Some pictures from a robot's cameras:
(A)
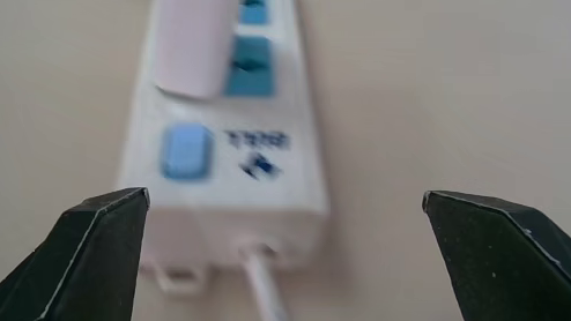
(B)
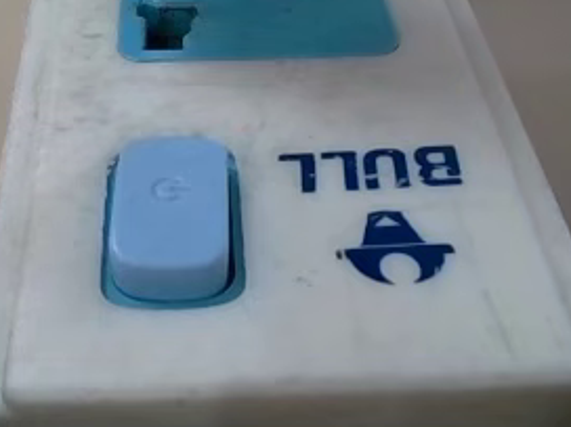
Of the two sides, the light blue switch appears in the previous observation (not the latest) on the left.
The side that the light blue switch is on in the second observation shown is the left.
